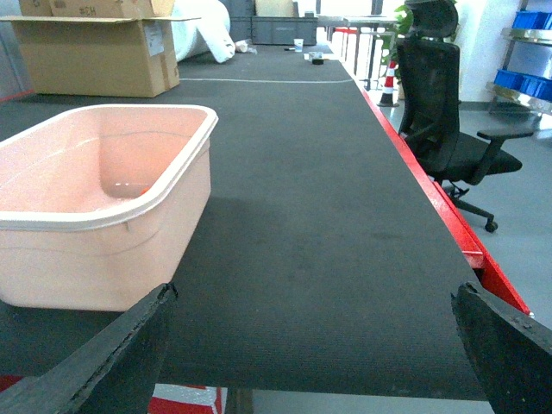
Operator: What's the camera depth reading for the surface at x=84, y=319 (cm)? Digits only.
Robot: 37.9
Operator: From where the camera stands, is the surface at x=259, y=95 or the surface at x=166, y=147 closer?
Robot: surface at x=166, y=147
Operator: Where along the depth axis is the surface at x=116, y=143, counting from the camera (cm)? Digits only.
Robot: 56.6
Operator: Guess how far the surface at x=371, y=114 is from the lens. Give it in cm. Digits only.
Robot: 106.8
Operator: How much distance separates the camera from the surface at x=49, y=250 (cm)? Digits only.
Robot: 30.8
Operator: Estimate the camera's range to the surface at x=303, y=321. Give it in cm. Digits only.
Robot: 37.9
